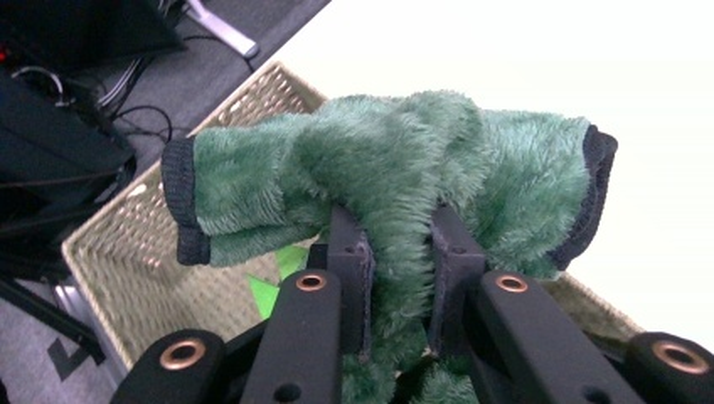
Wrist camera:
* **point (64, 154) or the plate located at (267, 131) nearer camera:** no plate in this image
* **point (302, 310) distance from lens (millimeters):** 62
* **estimated 3D distance, point (29, 169) to the green fleece located at (396, 169) (millimeters):** 1427
* **farther one between point (578, 95) and point (428, 238):** point (578, 95)
